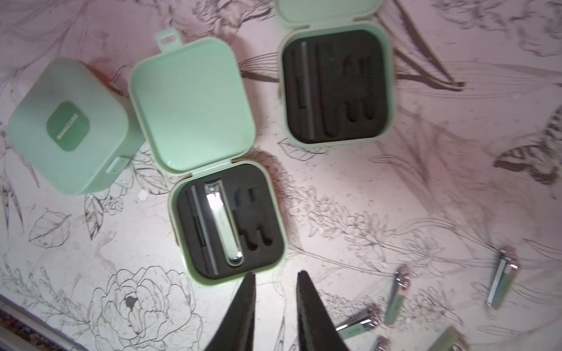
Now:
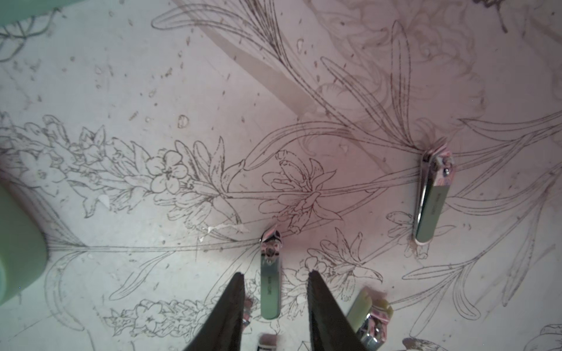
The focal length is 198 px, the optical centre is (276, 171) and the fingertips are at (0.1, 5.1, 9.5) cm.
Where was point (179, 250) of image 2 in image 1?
[348, 267]
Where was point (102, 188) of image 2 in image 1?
[322, 224]
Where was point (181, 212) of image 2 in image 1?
[356, 247]
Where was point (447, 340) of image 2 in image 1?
out of view
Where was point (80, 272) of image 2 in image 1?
[295, 263]
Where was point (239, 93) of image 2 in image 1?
[401, 196]
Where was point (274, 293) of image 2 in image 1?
[392, 310]
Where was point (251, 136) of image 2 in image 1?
[402, 218]
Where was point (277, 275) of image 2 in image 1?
[397, 299]
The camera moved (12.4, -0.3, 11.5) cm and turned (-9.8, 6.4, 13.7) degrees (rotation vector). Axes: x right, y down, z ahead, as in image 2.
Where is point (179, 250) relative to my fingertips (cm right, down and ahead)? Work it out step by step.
Match in image 1: (348, 267)
Lens distortion: small
Corrected for the turn = (348, 267) rotated by (9.8, -6.4, -13.7) degrees = (335, 211)
Disparity in x = 335 - 179 = 156 px
Pixels from centre = 335 - 276 = 59 px
Depth = (focal length * move right - pixels from centre * move ahead) / disparity = (198 * 12.4 - 59 * 11.5) / 156 = (2455.2 - 678.5) / 156 = 1776.7 / 156 = 11.4 cm
Right of the camera ~ -5.6 cm
Down from the camera ~ 4.3 cm
Offset = (right, down, depth) - fingertips = (-5.6, 4.3, 11.4) - (0.1, 5.1, 9.5) = (-5.7, -0.8, 1.9) cm
Is that point where the fingertips would close? no
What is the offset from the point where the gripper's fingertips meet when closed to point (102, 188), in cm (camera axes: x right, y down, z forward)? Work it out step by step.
Match in image 1: (322, 224)
Lens distortion: small
Corrected for the turn = (322, 224) rotated by (9.8, -6.4, -13.7) degrees = (305, 179)
Disparity in x = 305 - 102 = 203 px
Pixels from centre = 305 - 276 = 29 px
Depth = (focal length * move right - pixels from centre * move ahead) / disparity = (198 * 12.4 - 29 * 11.5) / 203 = (2455.2 - 333.5) / 203 = 2121.7 / 203 = 10.5 cm
Right of the camera = (x - centre x) * depth / focal length = (102 - 276) * 10.5 / 198 = -9.2 cm
Down from the camera = (y - centre y) * depth / focal length = (188 - 171) * 10.5 / 198 = 0.9 cm
Offset = (right, down, depth) - fingertips = (-9.2, 0.9, 10.5) - (0.1, 5.1, 9.5) = (-9.3, -4.2, 1.0) cm
Is that point where the fingertips would close? no
